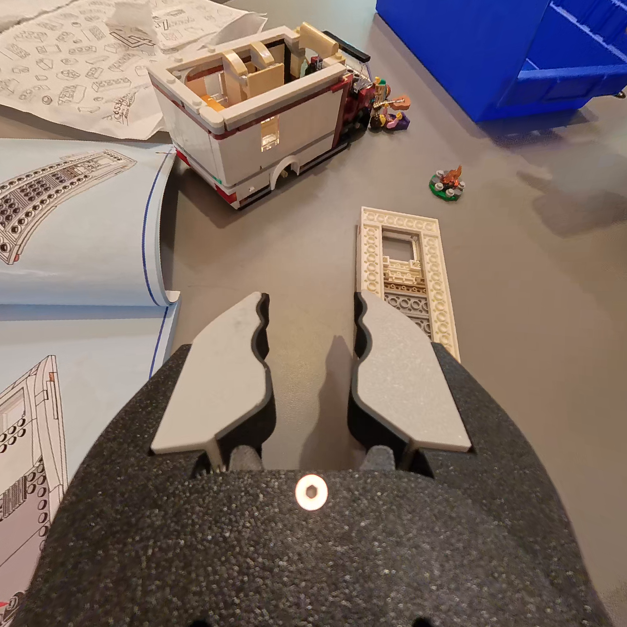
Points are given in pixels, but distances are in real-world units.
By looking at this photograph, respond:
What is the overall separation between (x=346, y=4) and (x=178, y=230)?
463 mm

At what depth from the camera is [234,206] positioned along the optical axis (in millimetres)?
198

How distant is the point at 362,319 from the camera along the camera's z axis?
103mm

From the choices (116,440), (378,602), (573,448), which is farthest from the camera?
(573,448)

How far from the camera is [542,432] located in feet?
0.553

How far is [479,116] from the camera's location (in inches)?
11.67

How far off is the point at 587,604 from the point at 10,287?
8.61 inches

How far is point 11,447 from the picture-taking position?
124 mm

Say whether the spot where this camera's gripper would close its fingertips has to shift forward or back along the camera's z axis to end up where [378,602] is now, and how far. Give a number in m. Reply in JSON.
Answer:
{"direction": "back", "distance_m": 0.106}

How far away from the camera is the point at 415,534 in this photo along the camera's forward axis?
4.4 centimetres

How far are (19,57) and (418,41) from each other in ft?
1.386

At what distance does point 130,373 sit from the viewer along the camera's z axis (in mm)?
144

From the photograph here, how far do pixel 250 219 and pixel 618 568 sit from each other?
0.309m

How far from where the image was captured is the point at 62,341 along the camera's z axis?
146 mm

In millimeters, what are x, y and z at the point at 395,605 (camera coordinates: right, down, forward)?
(12, 42, 38)

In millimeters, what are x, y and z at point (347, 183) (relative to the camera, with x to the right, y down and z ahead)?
(31, -117, 236)

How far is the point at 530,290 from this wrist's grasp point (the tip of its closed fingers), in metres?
0.192

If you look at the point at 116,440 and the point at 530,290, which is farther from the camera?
the point at 530,290

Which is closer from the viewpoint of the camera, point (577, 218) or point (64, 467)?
point (64, 467)

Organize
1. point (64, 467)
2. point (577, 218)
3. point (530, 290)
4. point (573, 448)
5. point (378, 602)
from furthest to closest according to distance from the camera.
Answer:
point (577, 218)
point (530, 290)
point (573, 448)
point (64, 467)
point (378, 602)

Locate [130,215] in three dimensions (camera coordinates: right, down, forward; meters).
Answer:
(-0.099, -0.053, 0.142)

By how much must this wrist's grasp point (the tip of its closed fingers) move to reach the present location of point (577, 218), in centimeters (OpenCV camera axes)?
(26.2, -8.4, 11.7)

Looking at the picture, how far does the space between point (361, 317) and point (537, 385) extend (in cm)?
16.3

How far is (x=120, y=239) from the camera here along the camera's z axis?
136 mm

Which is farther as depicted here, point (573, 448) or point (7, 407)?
point (573, 448)

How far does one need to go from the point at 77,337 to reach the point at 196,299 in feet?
0.212

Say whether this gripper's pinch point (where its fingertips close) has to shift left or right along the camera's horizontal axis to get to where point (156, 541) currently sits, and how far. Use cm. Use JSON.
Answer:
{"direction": "left", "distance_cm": 2.5}
